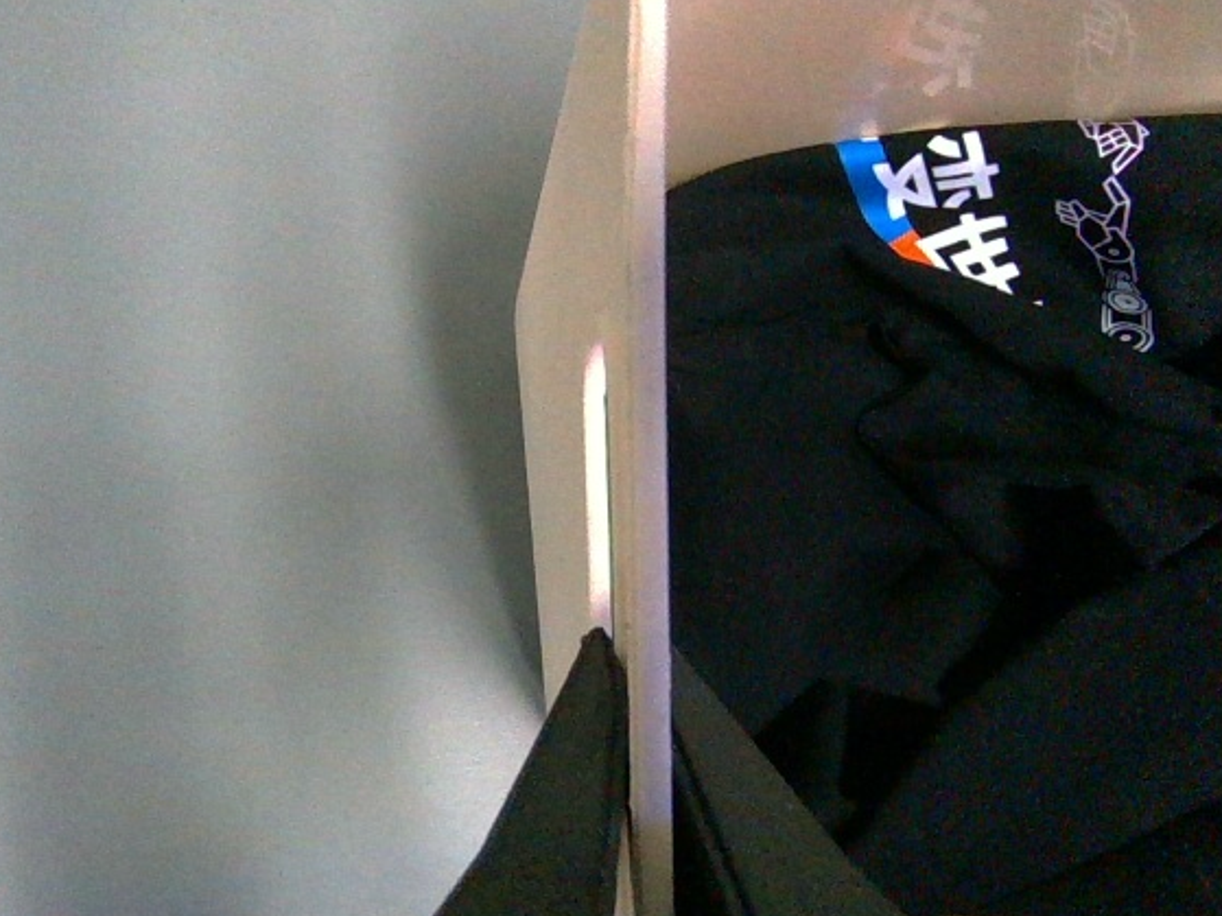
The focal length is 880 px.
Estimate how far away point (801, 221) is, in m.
0.285
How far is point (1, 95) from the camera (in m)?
0.336
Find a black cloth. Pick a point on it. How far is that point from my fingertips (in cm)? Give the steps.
Where the fingertips would meet: at (620, 656), depth ≈ 10.2 cm
Black cloth: at (954, 486), depth ≈ 28.3 cm
Ahead = object depth - fingertip depth = 28.3 - 10.2 = 18.1 cm
Right of the fingertips ≈ 12.7 cm
Down from the fingertips ≈ -2.2 cm
Total distance = sqrt(ahead^2 + right^2 + down^2) = sqrt(18.1^2 + 12.7^2 + (-2.2)^2) = 22.2 cm
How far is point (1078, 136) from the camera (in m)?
0.281
